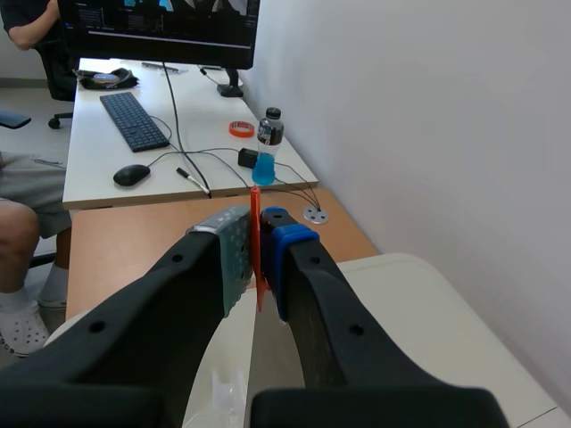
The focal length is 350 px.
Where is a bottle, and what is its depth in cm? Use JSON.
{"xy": [270, 129], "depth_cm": 92.3}
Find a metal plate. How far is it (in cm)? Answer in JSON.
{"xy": [318, 218], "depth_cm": 96.8}
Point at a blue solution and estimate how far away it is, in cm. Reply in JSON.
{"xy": [264, 173], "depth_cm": 102.5}
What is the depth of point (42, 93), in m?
2.607
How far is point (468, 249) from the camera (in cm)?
65.5
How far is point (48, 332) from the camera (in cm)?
130.6
